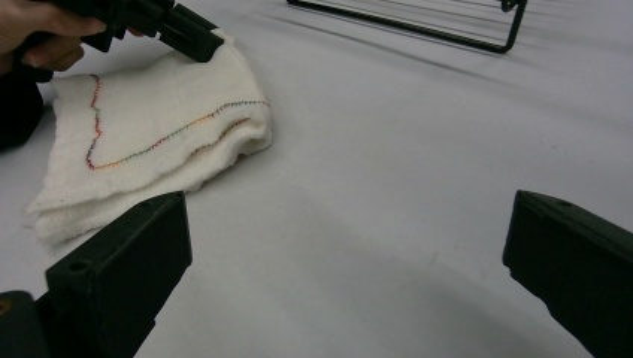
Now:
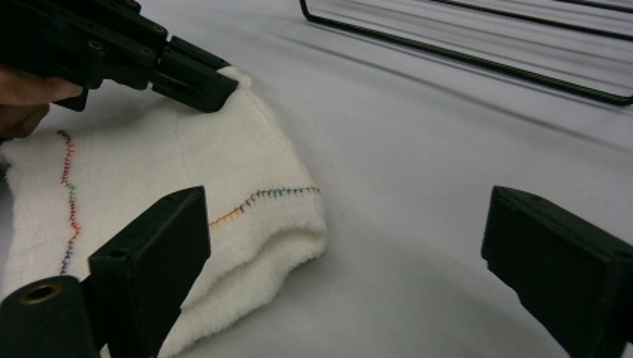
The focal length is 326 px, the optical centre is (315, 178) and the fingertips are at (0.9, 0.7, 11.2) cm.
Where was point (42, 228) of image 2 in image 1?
[75, 133]
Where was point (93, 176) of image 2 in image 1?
[113, 103]
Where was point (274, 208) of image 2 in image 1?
[234, 112]
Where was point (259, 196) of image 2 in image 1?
[225, 107]
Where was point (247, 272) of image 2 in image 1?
[210, 151]
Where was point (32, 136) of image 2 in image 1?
[71, 74]
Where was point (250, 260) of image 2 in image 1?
[213, 143]
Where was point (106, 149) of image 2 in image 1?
[124, 86]
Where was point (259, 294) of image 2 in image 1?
[217, 164]
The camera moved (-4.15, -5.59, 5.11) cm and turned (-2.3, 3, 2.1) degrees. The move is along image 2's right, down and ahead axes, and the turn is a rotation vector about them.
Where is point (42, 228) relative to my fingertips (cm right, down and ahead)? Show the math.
Same point in image 1: (75, 133)
Lens distortion: small
Without the rotation = (75, 133) rotated by (2.3, -3, -2.1) degrees = (44, 127)
Parallax in y = 127 − 228 = -101 px
Pixels from centre = 127 − 178 = -51 px
Depth = (focal length × move down − pixels from centre × move ahead) / parallax = (326 × (-5.59) − (-51) × 5.11) / (-101) = (-1822.34 − (-260.61)) / (-101) = -1561.73 / (-101) = 15.5 cm
Right of the camera ≈ -13.2 cm
Down from the camera ≈ 2.4 cm
From the fingertips = (right, down, depth) − fingertips = (-13.2, 2.4, 15.5) − (0.9, 0.7, 11.2) = (-14.1, 1.7, 4.3) cm
Between the fingers? no
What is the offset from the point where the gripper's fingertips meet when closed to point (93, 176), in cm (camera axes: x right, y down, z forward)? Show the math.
Same point in image 1: (113, 103)
Lens distortion: small
Without the rotation = (113, 103) rotated by (2.3, -3, -2.1) degrees = (83, 94)
Parallax in y = 94 − 176 = -82 px
Pixels from centre = 94 − 178 = -84 px
Depth = (focal length × move down − pixels from centre × move ahead) / parallax = (326 × (-5.59) − (-84) × 5.11) / (-82) = (-1822.34 − (-429.24)) / (-82) = -1393.1 / (-82) = 17.0 cm
Right of the camera = (x − centre x) × depth / focal length = (93 − 315) × 17.0 / 326 = -11.6 cm
Down from the camera = (y − centre y) × depth / focal length = (176 − 178) × 17.0 / 326 = -0.1 cm
From the fingertips = (right, down, depth) − fingertips = (-11.6, -0.1, 17.0) − (0.9, 0.7, 11.2) = (-12.5, -0.8, 5.8) cm
Between the fingers? no
